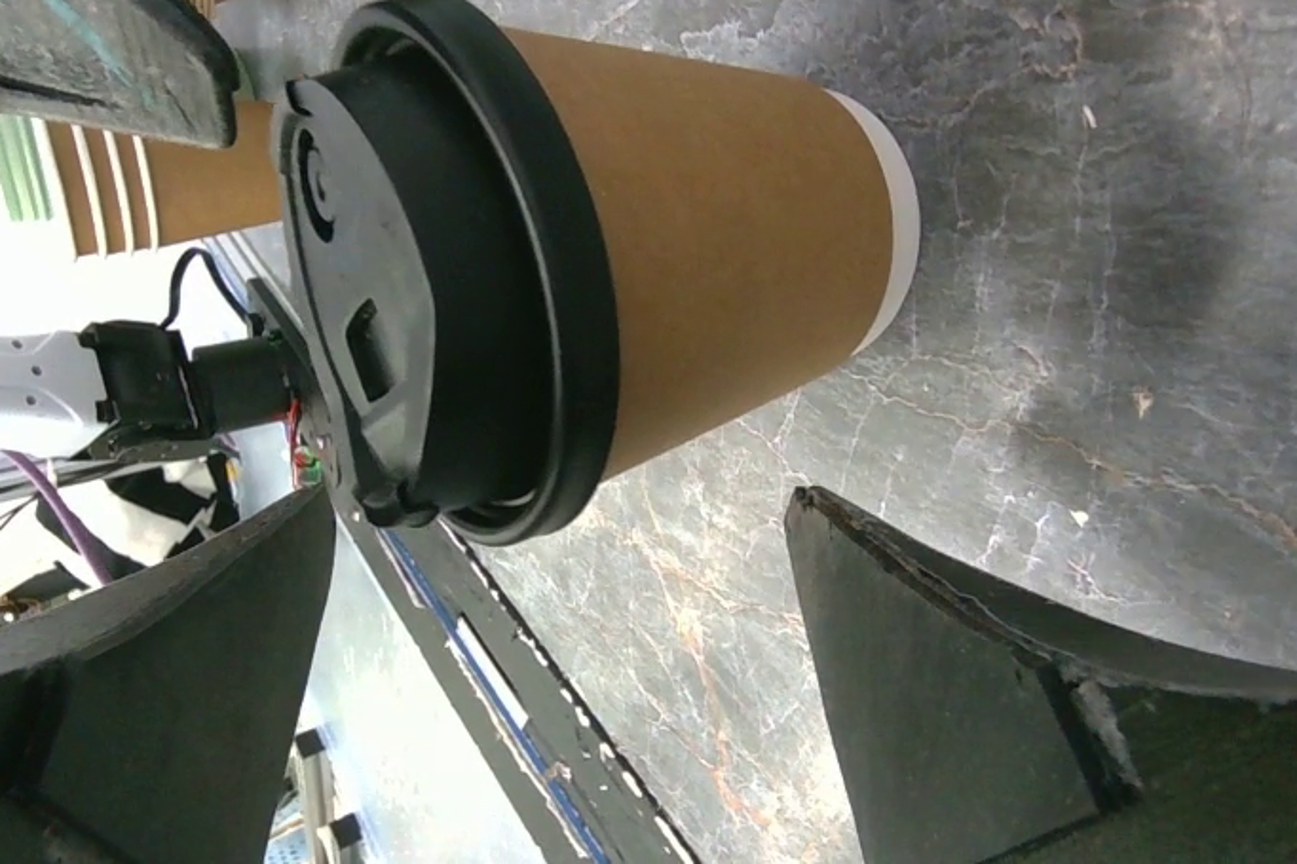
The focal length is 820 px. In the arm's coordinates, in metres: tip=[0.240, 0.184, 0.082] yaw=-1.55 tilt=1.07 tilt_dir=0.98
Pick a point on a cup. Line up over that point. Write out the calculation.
Cup: at (707, 238)
Spot straight below the gripper: (558, 503)
Offset right in the picture ≈ 0.022 m
Offset up in the picture ≈ 0.050 m
Picture right, in the arm's axes = (cos(yaw), sin(yaw)) = (cos(-1.55), sin(-1.55)) = (0.021, -1.000)
Picture up, in the arm's axes = (-sin(yaw), cos(yaw)) = (1.000, 0.021)
Move = offset right * picture right + offset up * picture up = 0.022 * (0.021, -1.000) + 0.050 * (1.000, 0.021) = (0.050, -0.021) m
Goal = tip + move = (0.240, 0.184) + (0.050, -0.021) = (0.290, 0.163) m
Distance to move = sqrt(0.050^2 + (-0.021)^2) = 0.054 m
Lined up before the move (within 0.02 m)? 0.054 >= 0.02, so no
